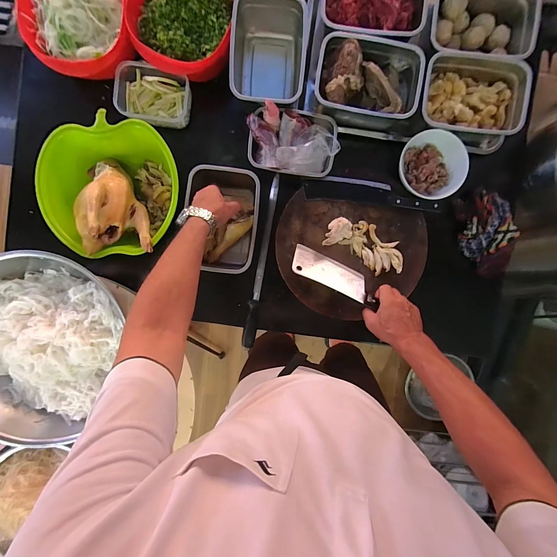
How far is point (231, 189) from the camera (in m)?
0.55
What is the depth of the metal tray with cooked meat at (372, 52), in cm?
56.7
